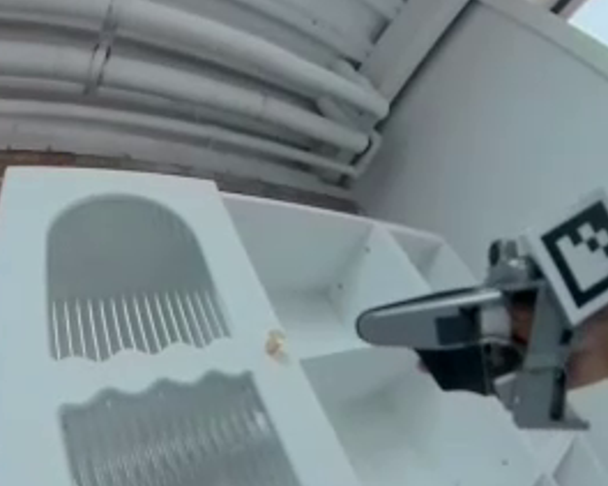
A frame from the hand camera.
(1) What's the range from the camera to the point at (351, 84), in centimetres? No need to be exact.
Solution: 127 centimetres.
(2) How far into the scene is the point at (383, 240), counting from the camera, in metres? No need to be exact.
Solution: 0.82 metres.
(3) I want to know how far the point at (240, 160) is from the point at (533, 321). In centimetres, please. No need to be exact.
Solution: 131 centimetres.
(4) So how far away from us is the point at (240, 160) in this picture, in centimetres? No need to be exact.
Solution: 139 centimetres.
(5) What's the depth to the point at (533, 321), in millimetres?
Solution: 188 millimetres.
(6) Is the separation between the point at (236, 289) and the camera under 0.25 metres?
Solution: Nope.
